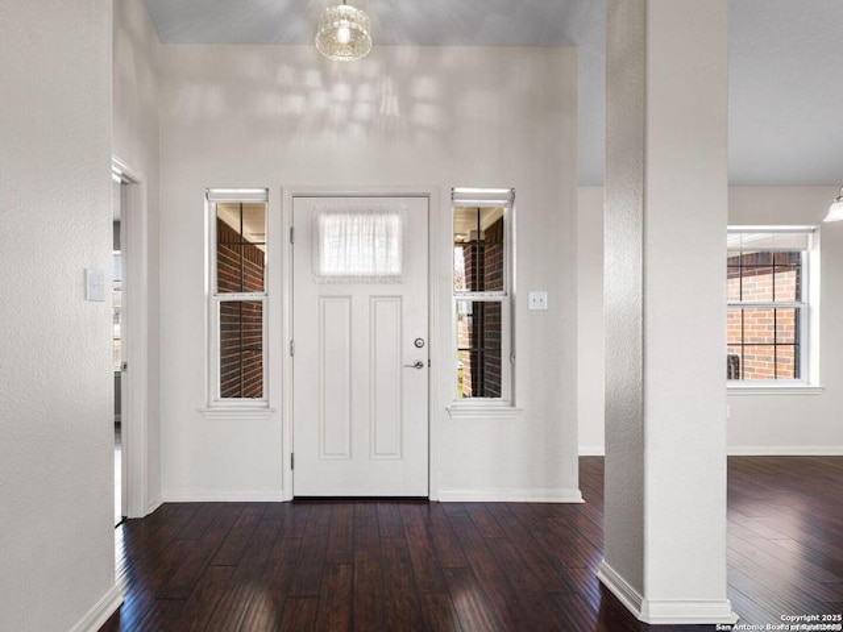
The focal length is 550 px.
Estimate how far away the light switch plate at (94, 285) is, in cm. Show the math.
Edges: (95, 268), (94, 302)
Physical size ≈ 13.2 cm
Size in the image = √((95 − 94)² + (302 − 268)²) = 34 px
Distance from the camera = focal length × physical size / size in the image = 550 × 13.2 / 34 = 213.5 cm
